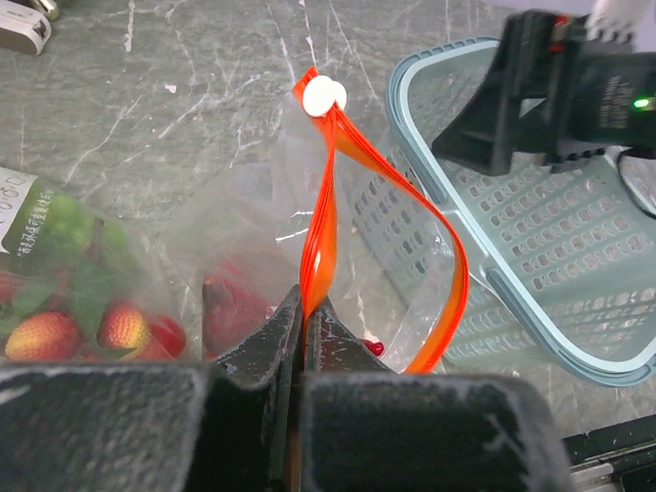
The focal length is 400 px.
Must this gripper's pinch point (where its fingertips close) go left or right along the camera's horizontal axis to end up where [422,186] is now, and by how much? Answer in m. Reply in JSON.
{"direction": "right", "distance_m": 0.071}

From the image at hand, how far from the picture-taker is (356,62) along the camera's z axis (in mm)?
555

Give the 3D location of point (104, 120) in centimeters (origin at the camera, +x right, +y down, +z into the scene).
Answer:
(-22.9, -13.2, 40.8)

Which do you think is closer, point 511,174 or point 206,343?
point 206,343

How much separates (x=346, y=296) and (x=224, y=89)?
0.918ft

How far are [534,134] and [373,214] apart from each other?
0.17 metres

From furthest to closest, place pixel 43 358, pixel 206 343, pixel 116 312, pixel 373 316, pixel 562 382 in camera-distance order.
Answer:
pixel 562 382 → pixel 373 316 → pixel 206 343 → pixel 116 312 → pixel 43 358

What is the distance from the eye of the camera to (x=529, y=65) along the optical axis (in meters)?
0.25

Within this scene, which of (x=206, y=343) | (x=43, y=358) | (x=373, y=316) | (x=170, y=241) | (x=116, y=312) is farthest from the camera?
(x=373, y=316)

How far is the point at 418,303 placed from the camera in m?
0.41

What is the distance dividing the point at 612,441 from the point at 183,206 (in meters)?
0.54

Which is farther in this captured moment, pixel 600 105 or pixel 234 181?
pixel 234 181

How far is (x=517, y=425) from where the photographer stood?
3.2 centimetres

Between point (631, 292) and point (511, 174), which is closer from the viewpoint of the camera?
point (631, 292)

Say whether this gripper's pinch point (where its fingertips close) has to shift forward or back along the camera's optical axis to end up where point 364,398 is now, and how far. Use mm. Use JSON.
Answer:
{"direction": "back", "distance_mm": 115}

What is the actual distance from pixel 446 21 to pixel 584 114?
1.632ft

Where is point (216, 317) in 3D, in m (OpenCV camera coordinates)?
(-0.097, 0.060, 0.351)

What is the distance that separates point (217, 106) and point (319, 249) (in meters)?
0.39

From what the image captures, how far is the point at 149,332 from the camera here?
0.26m

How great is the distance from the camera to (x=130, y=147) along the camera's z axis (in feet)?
1.33

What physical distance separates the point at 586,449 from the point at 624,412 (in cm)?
58.2

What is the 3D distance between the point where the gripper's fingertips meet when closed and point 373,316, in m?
0.28

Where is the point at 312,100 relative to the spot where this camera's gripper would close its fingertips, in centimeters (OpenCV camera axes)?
(-0.7, -7.7, 1.0)

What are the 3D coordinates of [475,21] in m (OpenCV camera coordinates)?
(0.256, -0.393, 0.686)

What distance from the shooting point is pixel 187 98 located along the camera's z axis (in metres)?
0.45

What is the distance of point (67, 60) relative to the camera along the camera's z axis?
1.377 feet

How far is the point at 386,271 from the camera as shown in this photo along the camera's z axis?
43.4cm
